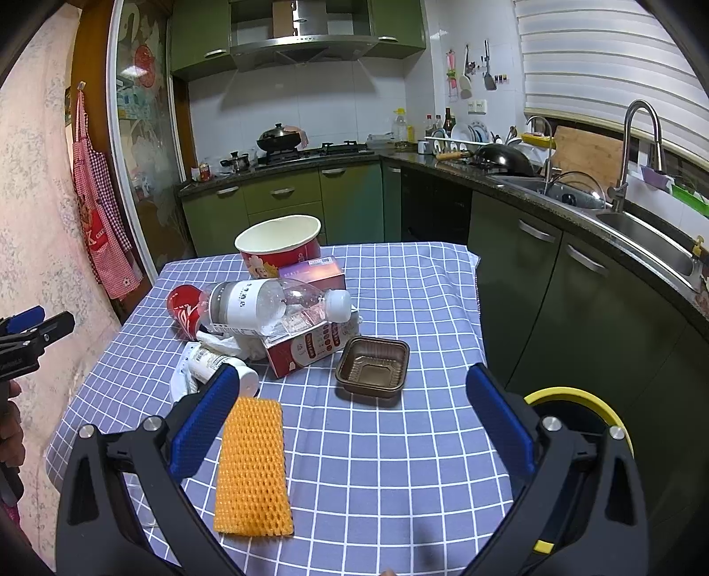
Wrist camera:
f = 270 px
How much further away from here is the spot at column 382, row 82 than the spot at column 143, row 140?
31.3 inches.
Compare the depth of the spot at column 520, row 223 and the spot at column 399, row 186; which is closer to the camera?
The spot at column 520, row 223.
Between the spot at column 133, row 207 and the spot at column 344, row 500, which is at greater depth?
The spot at column 133, row 207.
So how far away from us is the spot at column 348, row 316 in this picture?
10.5 inches.
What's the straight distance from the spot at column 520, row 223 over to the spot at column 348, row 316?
25.7 inches.
